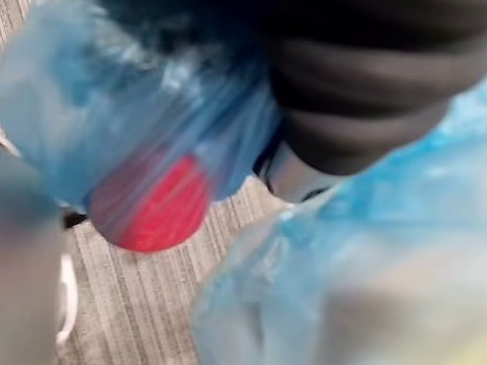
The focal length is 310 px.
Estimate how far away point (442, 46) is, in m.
0.051
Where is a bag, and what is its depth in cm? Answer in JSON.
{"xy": [132, 94], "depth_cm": 6.5}
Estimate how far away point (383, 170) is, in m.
0.144
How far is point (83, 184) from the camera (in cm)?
7.6
